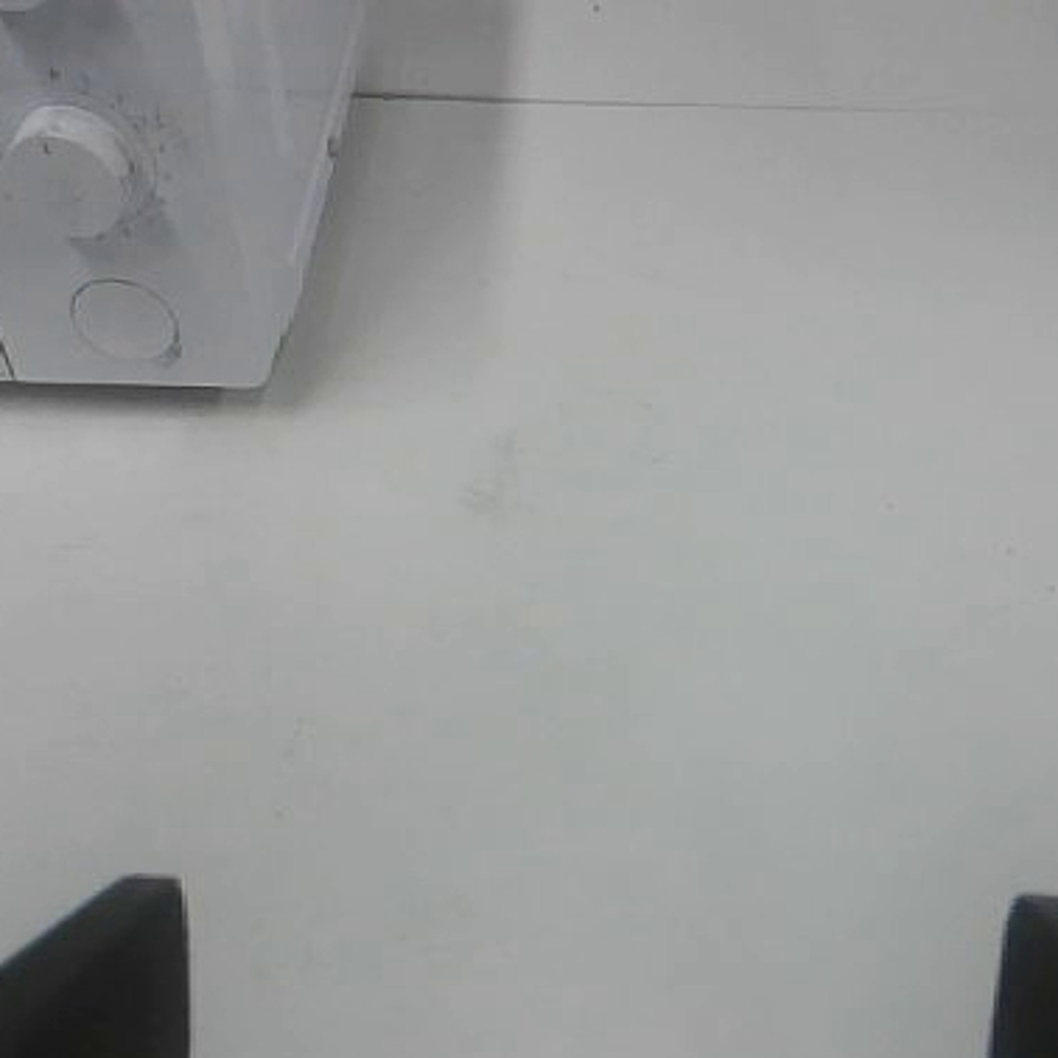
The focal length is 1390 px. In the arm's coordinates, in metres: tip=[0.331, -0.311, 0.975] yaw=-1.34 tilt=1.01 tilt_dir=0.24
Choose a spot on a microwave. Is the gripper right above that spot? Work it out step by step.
Microwave: at (132, 169)
Going straight down, the gripper lands: below the image
Offset right in the image ≈ -0.147 m
Offset up in the image ≈ 0.340 m
Image right, in the arm's axes = (cos(yaw), sin(yaw)) = (cos(-1.34), sin(-1.34)) = (0.229, -0.973)
Image up, in the arm's axes = (-sin(yaw), cos(yaw)) = (0.973, 0.229)
Move = offset right * image right + offset up * image up = -0.147 * (0.229, -0.973) + 0.340 * (0.973, 0.229) = (0.297, 0.221) m
Goal = tip + move = (0.331, -0.311) + (0.297, 0.221) = (0.628, -0.090) m
Distance to move = sqrt(0.297^2 + 0.221^2) = 0.370 m
Lined up (within 0.02 m)? 0.370 >= 0.02, so no
